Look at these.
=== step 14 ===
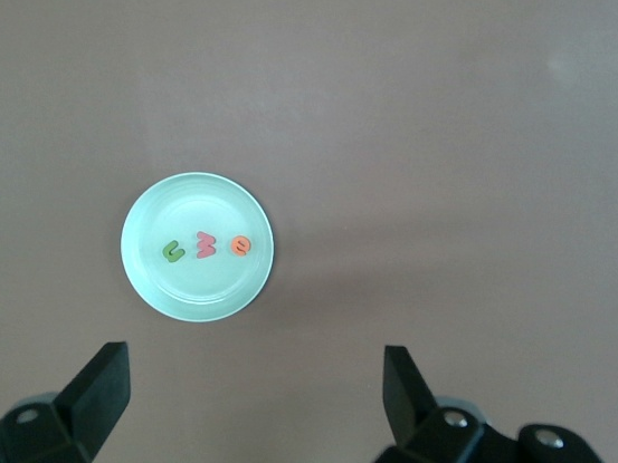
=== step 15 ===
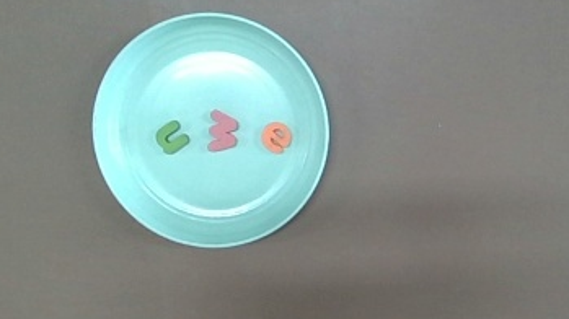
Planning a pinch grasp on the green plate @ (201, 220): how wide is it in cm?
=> Roughly 20.0 cm
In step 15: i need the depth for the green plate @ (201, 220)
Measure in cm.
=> Roughly 55.4 cm
